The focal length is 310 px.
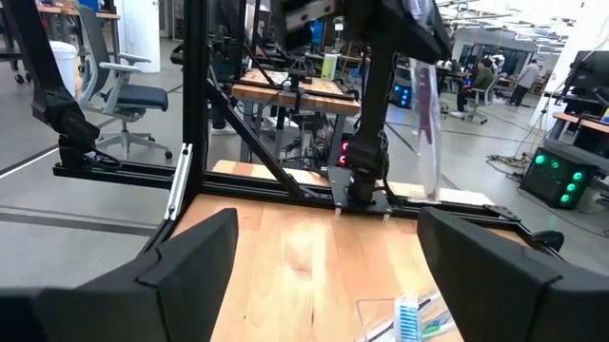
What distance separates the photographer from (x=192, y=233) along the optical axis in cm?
8.2

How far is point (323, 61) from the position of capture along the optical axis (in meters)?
2.593

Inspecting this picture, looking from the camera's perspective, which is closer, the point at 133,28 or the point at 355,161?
the point at 355,161

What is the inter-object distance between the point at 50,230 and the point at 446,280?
214.9 cm

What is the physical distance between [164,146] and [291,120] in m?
1.278

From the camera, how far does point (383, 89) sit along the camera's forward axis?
0.558 metres

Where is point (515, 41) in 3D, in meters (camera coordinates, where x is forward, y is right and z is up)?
(5.244, 3.638, 2.187)

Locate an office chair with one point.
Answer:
(128, 99)

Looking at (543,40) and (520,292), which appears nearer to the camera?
(520,292)

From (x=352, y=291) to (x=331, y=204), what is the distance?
0.229 meters

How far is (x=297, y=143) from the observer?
9.327ft

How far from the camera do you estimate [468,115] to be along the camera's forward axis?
571.3cm

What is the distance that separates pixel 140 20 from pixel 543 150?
5374 mm

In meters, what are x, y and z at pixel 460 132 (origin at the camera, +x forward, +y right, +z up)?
(5.169, 2.640, 0.611)

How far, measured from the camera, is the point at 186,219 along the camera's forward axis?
55.8cm

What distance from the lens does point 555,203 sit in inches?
118.04

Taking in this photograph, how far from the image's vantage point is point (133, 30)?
4.479 metres
